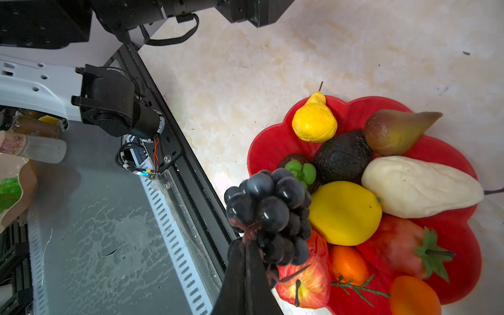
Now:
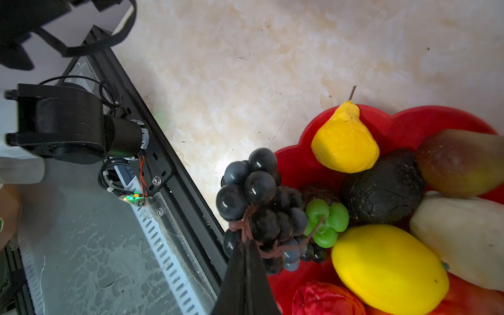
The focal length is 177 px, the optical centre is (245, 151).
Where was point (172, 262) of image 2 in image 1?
[172, 229]
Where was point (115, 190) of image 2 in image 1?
[129, 167]
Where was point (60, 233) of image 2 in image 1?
[70, 208]
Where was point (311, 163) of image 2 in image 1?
[292, 138]
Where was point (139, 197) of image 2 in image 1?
[151, 172]
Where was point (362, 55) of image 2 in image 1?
[333, 68]
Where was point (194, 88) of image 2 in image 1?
[206, 88]
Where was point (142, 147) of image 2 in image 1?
[158, 131]
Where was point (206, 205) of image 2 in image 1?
[207, 180]
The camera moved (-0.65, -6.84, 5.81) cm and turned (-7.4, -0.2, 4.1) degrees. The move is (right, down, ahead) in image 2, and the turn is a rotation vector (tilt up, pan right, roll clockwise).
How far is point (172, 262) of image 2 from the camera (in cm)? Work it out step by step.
Match in image 1: (172, 229)
Lens distortion: small, but non-square pixels can throw off triangulation
Estimated depth ≈ 29.0 cm
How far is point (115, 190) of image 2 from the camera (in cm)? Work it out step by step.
Match in image 1: (129, 167)
Lens distortion: small
Corrected for the turn = (129, 167) rotated by (7.4, 0.2, -4.1) degrees = (131, 152)
Shift in y = 152 - 190 = -38 px
Pixels from centre = 152 - 151 = 1 px
Depth = (focal length × move down - pixels from centre × move ahead) / shift = (177 × (-6.84) - 1 × 5.81) / (-38) = (-1210.68 - 5.81) / (-38) = -1216.49 / (-38) = 32.0 cm
